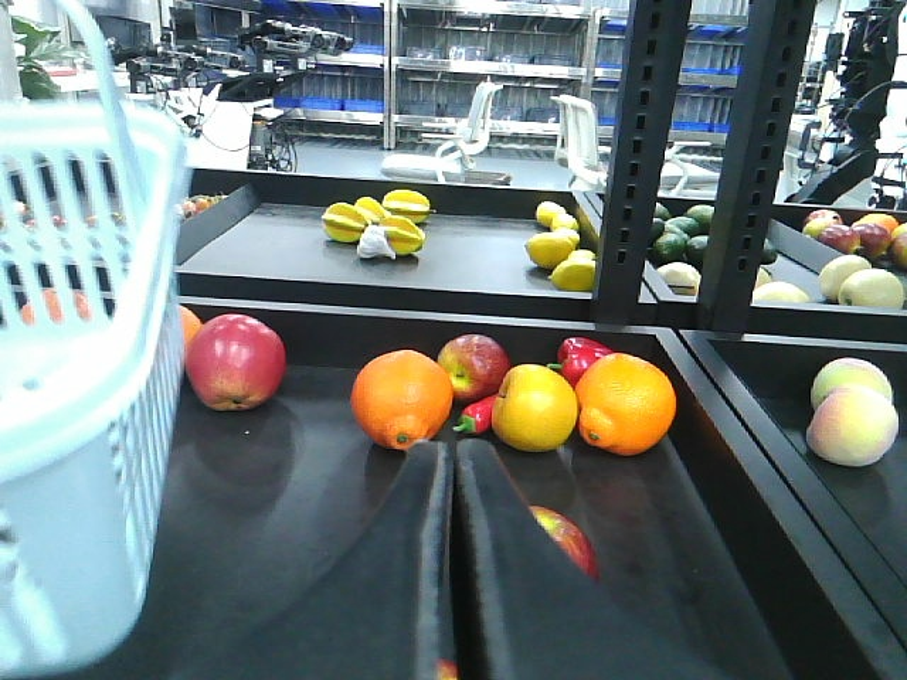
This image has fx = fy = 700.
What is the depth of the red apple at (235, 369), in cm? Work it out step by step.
Real span: about 9.7 cm
Edge pixels: (235, 313), (235, 410)
Span in pixels = 410 - 313 = 97 px
Distance from the camera = focal length * real span / span in pixels = 700 * 9.7 / 97 = 70.0 cm
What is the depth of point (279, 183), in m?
1.573
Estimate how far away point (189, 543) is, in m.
0.535
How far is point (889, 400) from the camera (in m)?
0.716
